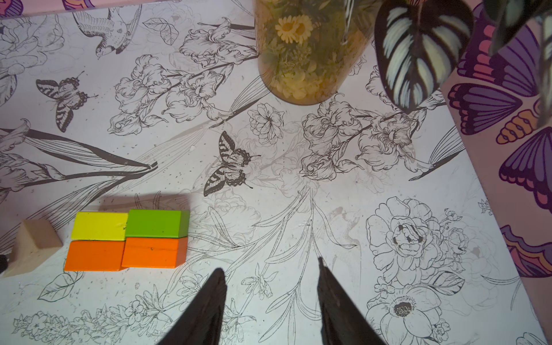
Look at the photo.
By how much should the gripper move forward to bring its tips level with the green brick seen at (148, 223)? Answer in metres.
0.11
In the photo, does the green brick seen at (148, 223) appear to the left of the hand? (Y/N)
Y.
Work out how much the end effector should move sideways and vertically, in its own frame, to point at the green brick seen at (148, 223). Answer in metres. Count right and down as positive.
[-0.15, 0.07]
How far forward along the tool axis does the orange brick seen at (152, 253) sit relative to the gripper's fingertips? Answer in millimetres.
93
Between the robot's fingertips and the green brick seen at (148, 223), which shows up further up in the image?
The green brick seen at (148, 223).
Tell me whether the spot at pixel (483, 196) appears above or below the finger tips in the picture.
Above.
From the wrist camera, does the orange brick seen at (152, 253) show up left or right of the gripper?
left
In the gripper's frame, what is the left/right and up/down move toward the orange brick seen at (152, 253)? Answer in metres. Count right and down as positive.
[-0.14, 0.09]
